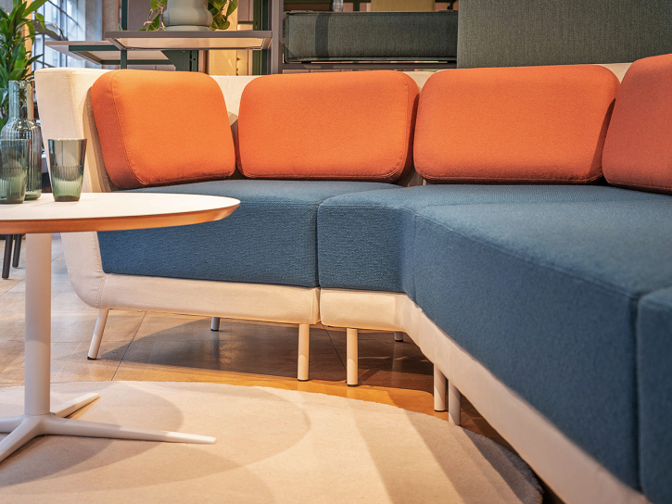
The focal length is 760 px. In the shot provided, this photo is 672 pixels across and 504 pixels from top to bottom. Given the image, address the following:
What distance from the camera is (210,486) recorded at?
4.34ft

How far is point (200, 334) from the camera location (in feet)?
8.44

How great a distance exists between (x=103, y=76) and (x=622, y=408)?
5.99ft

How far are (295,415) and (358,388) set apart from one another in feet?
1.05

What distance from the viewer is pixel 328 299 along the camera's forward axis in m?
1.98

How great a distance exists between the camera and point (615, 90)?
2.35m

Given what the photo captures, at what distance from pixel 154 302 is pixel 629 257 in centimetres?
146

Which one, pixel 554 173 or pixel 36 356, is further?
pixel 554 173

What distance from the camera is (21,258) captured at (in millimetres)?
4368

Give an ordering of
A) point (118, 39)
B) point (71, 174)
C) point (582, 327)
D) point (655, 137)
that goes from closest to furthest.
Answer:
1. point (582, 327)
2. point (71, 174)
3. point (655, 137)
4. point (118, 39)

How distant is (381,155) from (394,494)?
138 centimetres

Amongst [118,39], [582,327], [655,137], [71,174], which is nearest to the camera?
[582,327]

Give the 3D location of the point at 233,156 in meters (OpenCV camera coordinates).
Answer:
(-0.35, -0.33, 2.57)

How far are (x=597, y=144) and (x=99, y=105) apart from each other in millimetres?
1468

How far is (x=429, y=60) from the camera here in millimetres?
3201

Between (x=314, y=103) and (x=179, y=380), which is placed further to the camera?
(x=314, y=103)

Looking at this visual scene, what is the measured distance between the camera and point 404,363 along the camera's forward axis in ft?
7.50

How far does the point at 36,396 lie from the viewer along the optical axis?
1506mm

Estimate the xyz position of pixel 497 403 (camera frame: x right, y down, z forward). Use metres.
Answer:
(0.24, 0.23, 1.21)

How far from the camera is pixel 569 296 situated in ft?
2.88

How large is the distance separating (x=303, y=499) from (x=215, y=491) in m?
0.15

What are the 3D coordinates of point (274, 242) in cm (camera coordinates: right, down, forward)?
(-16, -3, 199)

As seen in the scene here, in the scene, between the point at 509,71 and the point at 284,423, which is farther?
the point at 509,71
